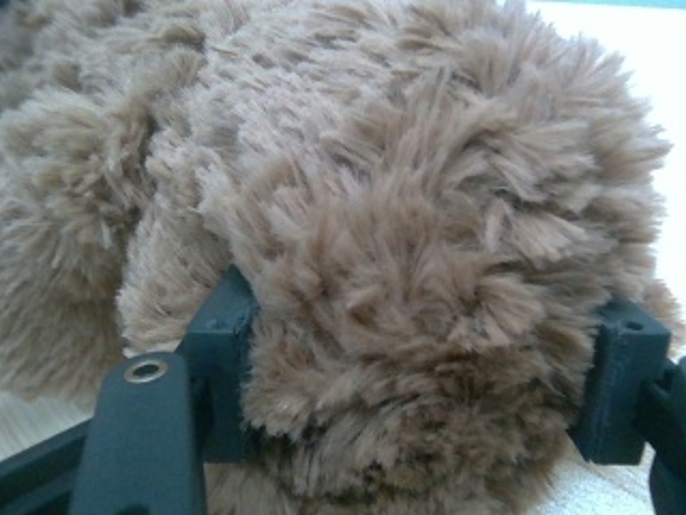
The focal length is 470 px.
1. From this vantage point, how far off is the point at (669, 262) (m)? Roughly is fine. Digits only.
0.17
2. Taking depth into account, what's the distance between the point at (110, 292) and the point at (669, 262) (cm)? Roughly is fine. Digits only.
19
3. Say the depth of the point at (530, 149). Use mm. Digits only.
71
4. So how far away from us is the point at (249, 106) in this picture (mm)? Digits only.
85
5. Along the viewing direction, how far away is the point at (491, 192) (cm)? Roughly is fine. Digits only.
7
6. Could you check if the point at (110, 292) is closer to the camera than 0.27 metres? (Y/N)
Y.
